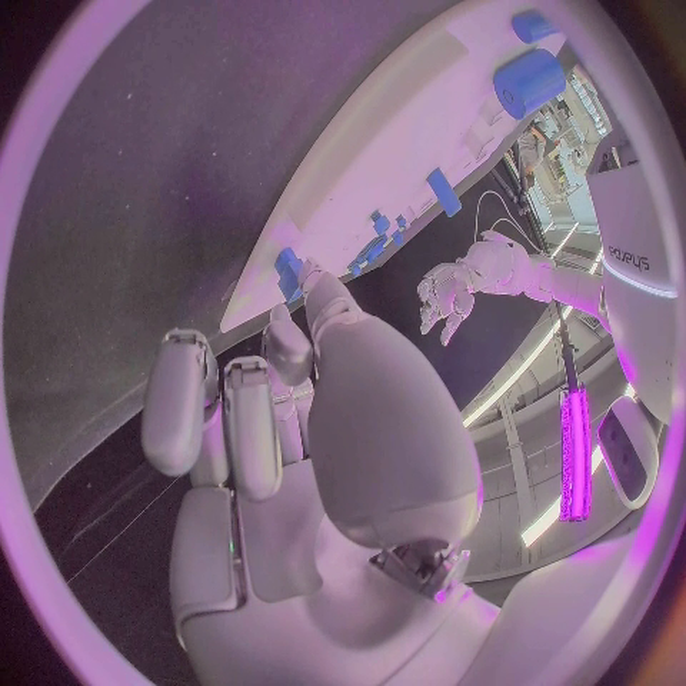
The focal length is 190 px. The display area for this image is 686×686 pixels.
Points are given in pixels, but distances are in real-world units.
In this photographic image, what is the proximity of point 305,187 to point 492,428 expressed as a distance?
3.687 m

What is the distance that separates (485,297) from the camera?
1128 mm

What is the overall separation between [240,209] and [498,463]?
3.289 m

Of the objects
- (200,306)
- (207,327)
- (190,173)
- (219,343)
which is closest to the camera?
(190,173)

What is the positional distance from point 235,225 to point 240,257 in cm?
2.8

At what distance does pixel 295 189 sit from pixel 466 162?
0.862ft

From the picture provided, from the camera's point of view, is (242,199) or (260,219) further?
(260,219)

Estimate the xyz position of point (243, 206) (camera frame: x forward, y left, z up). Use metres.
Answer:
(0.073, 0.042, 0.049)

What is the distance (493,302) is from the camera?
1130 millimetres

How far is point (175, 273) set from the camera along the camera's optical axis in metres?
0.070

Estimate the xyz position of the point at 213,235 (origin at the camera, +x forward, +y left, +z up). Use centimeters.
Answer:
(7.3, 5.7, 4.0)

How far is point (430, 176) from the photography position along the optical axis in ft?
0.436

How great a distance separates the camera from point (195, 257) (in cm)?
7.4

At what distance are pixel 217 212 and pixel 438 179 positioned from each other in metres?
0.170

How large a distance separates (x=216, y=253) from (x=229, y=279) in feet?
0.098

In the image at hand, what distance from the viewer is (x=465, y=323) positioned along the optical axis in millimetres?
1222

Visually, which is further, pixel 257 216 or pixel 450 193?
pixel 450 193

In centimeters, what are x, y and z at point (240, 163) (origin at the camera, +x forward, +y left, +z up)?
(5.3, 3.5, 5.3)

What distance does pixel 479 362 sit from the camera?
4.142 feet

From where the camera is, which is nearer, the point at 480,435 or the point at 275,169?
the point at 275,169

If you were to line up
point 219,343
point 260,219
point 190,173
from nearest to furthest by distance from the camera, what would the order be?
point 190,173
point 260,219
point 219,343

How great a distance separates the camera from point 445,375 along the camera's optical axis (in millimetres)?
1341

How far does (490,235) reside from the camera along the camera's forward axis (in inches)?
11.89
